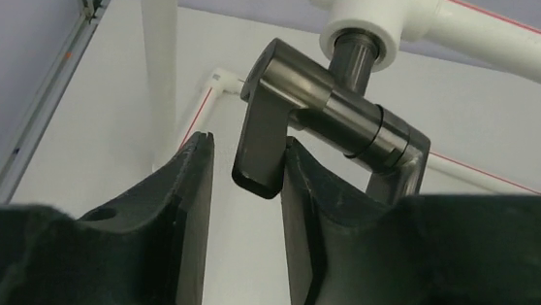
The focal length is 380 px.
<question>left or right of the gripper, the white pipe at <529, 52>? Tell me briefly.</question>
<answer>With respect to the fingers, the white pipe at <529, 52> is located on the right.</answer>
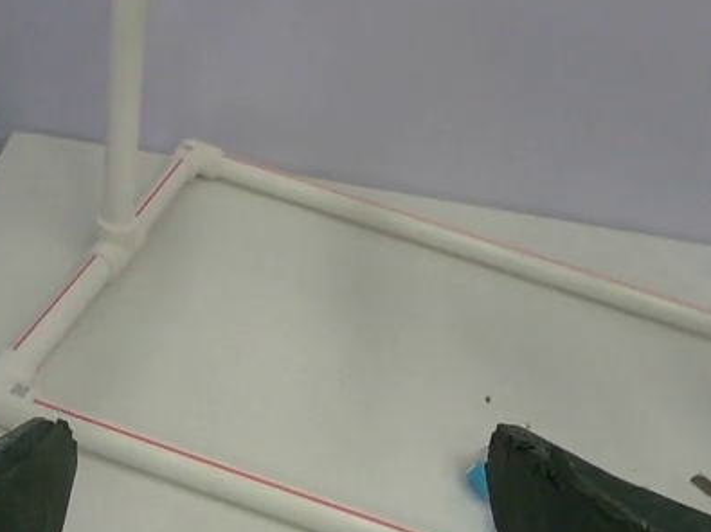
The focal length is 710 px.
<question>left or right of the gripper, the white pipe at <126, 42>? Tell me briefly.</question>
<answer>With respect to the fingers, the white pipe at <126, 42> is located on the left.</answer>
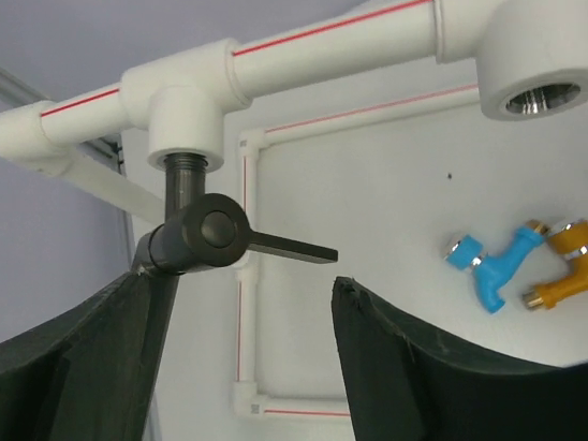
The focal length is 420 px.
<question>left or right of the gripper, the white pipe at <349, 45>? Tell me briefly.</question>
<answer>With respect to the fingers, the white pipe at <349, 45> is located on the right.</answer>
